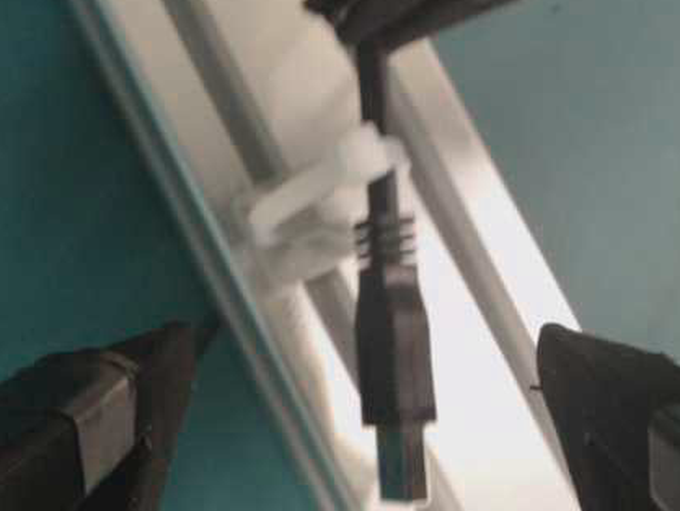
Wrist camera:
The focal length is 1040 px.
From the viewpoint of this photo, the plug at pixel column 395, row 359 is 17 centimeters away.
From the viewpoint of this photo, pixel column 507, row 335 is 21 centimeters away.
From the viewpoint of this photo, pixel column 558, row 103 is 25 centimeters away.
